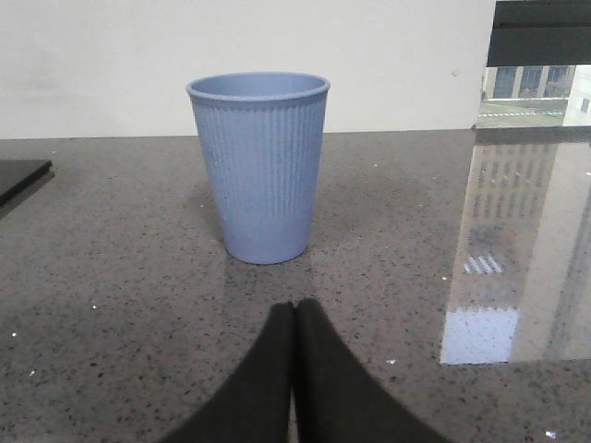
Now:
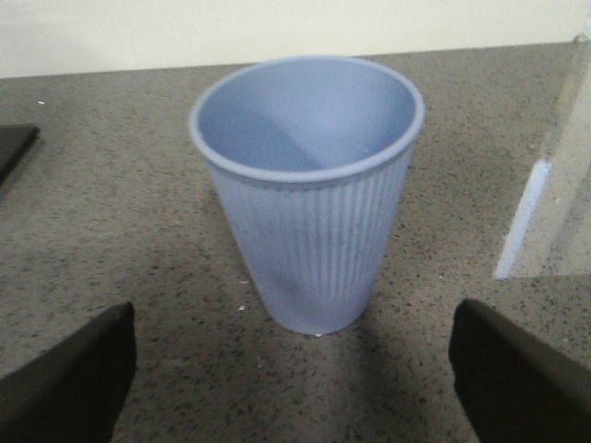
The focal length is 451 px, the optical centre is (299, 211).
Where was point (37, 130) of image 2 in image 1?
[51, 164]
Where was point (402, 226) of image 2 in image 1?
[334, 215]
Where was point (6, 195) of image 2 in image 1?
[22, 198]
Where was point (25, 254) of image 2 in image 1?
[38, 228]
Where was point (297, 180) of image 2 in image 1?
[251, 102]
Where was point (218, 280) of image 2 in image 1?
[192, 239]
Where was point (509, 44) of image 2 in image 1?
[424, 129]
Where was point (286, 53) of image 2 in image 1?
hidden
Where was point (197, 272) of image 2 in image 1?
[176, 236]
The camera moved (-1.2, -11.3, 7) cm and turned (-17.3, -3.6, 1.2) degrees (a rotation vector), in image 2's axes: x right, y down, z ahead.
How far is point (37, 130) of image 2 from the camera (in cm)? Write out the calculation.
Match in image 1: (51, 164)
Lens distortion: small
Without the rotation = (51, 164) rotated by (17.3, 3.6, -1.2) degrees = (67, 27)
Parallax in y = 27 − 130 = -103 px
Pixels from centre = 27 − 211 = -184 px
Depth = (focal length × move down − pixels from centre × move ahead) / parallax = (451 × (-11.3) − (-184) × 7) / (-103) = (-5096.3 − (-1288)) / (-103) = -3808.3 / (-103) = 37.0 cm
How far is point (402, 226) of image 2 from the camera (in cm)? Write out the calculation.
Match in image 1: (334, 215)
Lens distortion: small
Without the rotation = (334, 215) rotated by (17.3, 3.6, -1.2) degrees = (364, 73)
Parallax in y = 73 − 226 = -153 px
Pixels from centre = 73 − 211 = -138 px
Depth = (focal length × move down − pixels from centre × move ahead) / parallax = (451 × (-11.3) − (-138) × 7) / (-153) = (-5096.3 − (-966)) / (-153) = -4130.3 / (-153) = 27.0 cm
